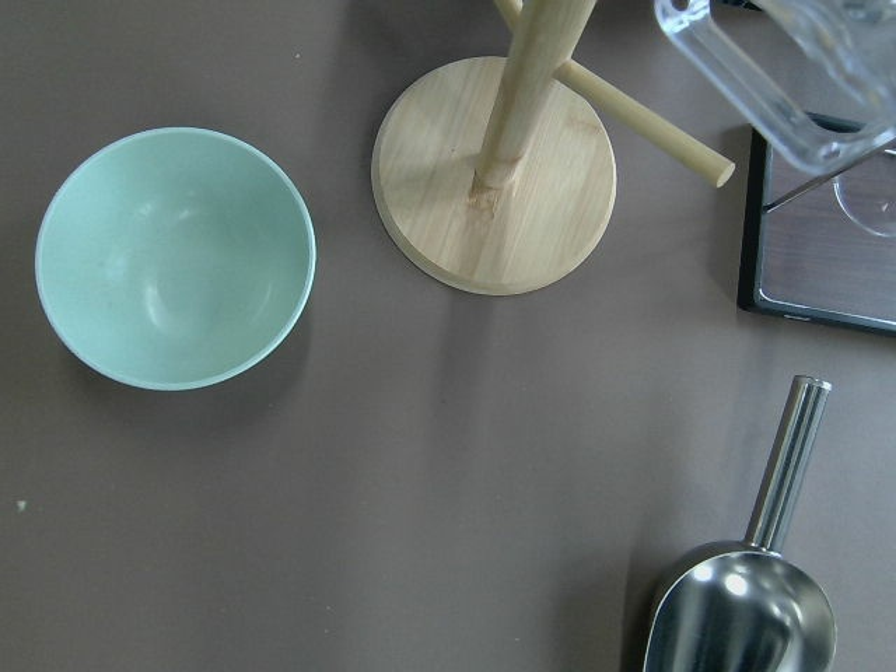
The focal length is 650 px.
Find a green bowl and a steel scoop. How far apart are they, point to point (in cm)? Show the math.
Green bowl: pixel (175, 258), depth ≈ 36.3 cm
Steel scoop: pixel (744, 618), depth ≈ 34.7 cm
Offset in the image plane ≈ 36.8 cm
Depth offset = 36.3 - 34.7 = 1.6 cm
Straight-line distance = sqrt(offset in the image plane^2 + depth offset^2) = sqrt(36.8^2 + 1.6^2) = 36.8 cm
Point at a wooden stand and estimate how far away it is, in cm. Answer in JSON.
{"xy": [493, 175], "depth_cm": 36.9}
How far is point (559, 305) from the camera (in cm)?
39.2
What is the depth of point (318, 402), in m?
0.370
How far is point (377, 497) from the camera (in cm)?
36.5
